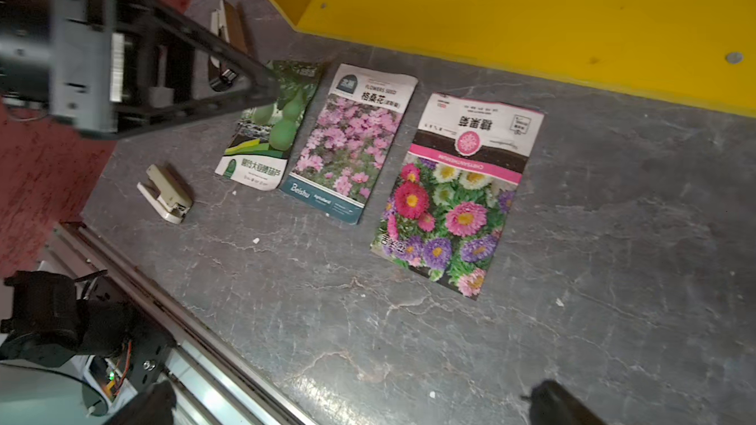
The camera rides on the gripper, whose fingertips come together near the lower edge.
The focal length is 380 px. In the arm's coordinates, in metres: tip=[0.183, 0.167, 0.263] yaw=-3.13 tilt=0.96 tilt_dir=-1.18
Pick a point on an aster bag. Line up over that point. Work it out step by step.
Aster bag: pixel (461, 172)
Spot straight below the gripper: (494, 377)
Offset right in the picture ≈ -0.005 m
Offset up in the picture ≈ 0.171 m
Picture right, in the arm's axes = (cos(yaw), sin(yaw)) = (cos(-3.13), sin(-3.13)) = (-1.000, -0.012)
Picture up, in the arm's axes = (-sin(yaw), cos(yaw)) = (0.012, -1.000)
Move = offset right × picture right + offset up × picture up = -0.005 × (-1.000, -0.012) + 0.171 × (0.012, -1.000) = (0.007, -0.171) m
Target = tip + move = (0.183, 0.167) + (0.007, -0.171) = (0.190, -0.004) m
Length of the move = √(0.007² + (-0.171)²) = 0.171 m
Lined up before the move (within 0.02 m)? 0.171 ≥ 0.02, so no
